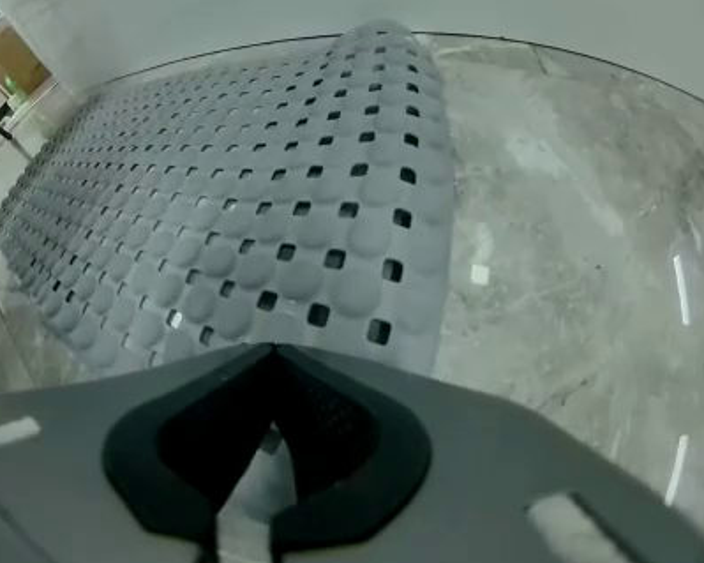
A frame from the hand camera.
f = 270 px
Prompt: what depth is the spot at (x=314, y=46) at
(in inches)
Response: approximately 9.0 inches

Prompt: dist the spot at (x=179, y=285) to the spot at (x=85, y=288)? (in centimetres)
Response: approximately 9.7 centimetres

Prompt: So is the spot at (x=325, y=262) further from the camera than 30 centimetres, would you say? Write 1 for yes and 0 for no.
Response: 0

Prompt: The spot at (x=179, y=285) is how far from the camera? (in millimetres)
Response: approximately 140 millimetres

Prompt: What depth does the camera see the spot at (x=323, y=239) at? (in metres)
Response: approximately 0.138 metres

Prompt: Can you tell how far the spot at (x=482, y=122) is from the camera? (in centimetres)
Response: approximately 17.2 centimetres

